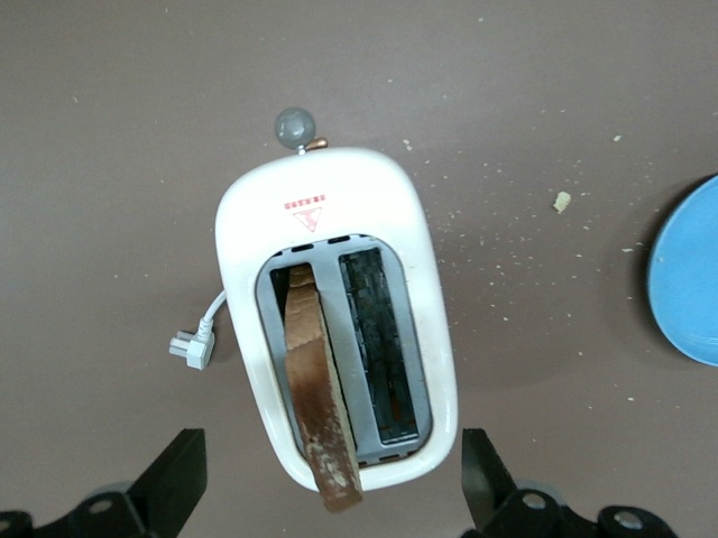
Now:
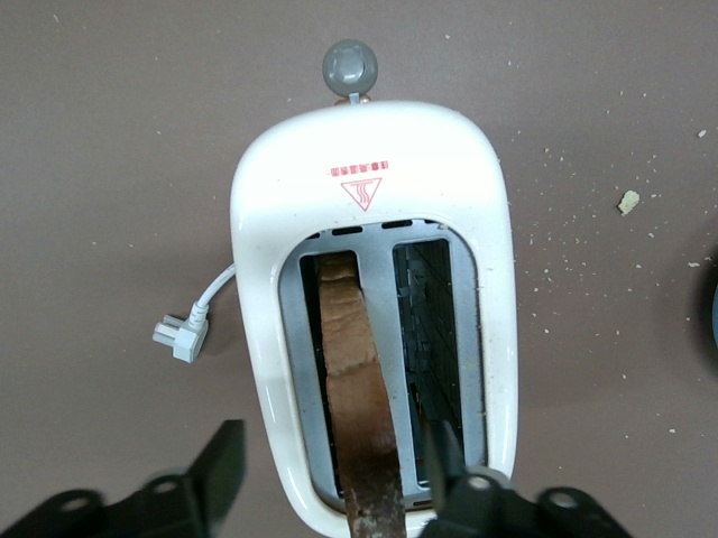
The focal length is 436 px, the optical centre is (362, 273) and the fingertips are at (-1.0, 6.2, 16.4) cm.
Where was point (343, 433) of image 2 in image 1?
[294, 385]
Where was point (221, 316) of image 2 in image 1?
[225, 329]
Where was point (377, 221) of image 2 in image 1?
[323, 239]
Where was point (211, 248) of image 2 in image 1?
[211, 272]
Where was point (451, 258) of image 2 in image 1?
[383, 261]
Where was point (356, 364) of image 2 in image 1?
[306, 342]
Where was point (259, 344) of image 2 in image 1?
[245, 339]
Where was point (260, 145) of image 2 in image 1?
[233, 190]
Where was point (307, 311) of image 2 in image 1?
[279, 311]
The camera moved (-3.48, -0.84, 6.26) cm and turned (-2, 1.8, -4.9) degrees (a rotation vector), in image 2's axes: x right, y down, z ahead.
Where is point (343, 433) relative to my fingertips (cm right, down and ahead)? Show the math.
Same point in image 1: (294, 385)
Lens distortion: small
Corrected for the turn = (294, 385) rotated by (2, -1.8, 4.9) degrees = (272, 363)
Parallax in x = 272 − 343 = -71 px
Pixels from centre = 272 − 362 = -90 px
Depth = (focal length × move right − pixels from centre × move ahead) ÷ parallax = (436 × (-3.48) − (-90) × 6.26) ÷ (-71) = (-1517.28 − (-563.4)) ÷ (-71) = -953.88 ÷ (-71) = 13.4 cm
Right of the camera = (x − centre x) × depth ÷ focal length = (343 − 362) × 13.4 ÷ 436 = -0.6 cm
Down from the camera = (y − centre y) × depth ÷ focal length = (433 − 273) × 13.4 ÷ 436 = 4.9 cm
From the fingertips = (right, down, depth) − fingertips = (-0.6, 4.9, 13.4) − (-1.0, 6.2, 16.4) = (0.4, -1.3, -3.0) cm
Between the fingers? maybe
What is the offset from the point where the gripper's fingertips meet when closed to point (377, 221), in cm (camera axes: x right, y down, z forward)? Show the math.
Same point in image 1: (323, 239)
Lens distortion: small
Corrected for the turn = (323, 239) rotated by (2, -1.8, 4.9) degrees = (313, 220)
Parallax in x = 313 − 377 = -64 px
Pixels from centre = 313 − 362 = -49 px
Depth = (focal length × move right − pixels from centre × move ahead) ÷ parallax = (436 × (-3.48) − (-49) × 6.26) ÷ (-64) = (-1517.28 − (-306.74)) ÷ (-64) = -1210.54 ÷ (-64) = 18.9 cm
Right of the camera = (x − centre x) × depth ÷ focal length = (377 − 362) × 18.9 ÷ 436 = 0.7 cm
Down from the camera = (y − centre y) × depth ÷ focal length = (221 − 273) × 18.9 ÷ 436 = -2.3 cm
From the fingertips = (right, down, depth) − fingertips = (0.7, -2.3, 18.9) − (-1.0, 6.2, 16.4) = (1.7, -8.5, 2.5) cm
Between the fingers? no
